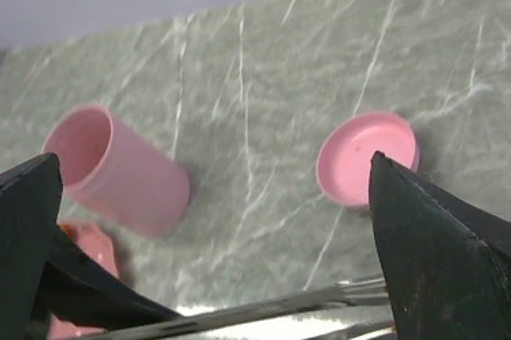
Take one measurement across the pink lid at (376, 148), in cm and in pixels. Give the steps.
Real size ≈ 11.4 cm
Edge pixels: (321, 189), (408, 125)
Apparent size = √((408 − 321)² + (189 − 125)²) = 108 px
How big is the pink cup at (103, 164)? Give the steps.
Real size ≈ 18.7 cm
Edge pixels: (54, 127), (177, 222)
Apparent size = √((177 − 54)² + (222 − 127)²) = 155 px
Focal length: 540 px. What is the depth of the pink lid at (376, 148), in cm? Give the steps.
Depth = focal length × real size / apparent size = 540 × 11.4 / 108 = 57.0 cm
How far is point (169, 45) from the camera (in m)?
0.849
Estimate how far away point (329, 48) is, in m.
0.697
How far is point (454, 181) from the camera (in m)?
0.537
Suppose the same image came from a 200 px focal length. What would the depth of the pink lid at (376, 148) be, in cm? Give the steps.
Depth = focal length × real size / apparent size = 200 × 11.4 / 108 = 21.1 cm
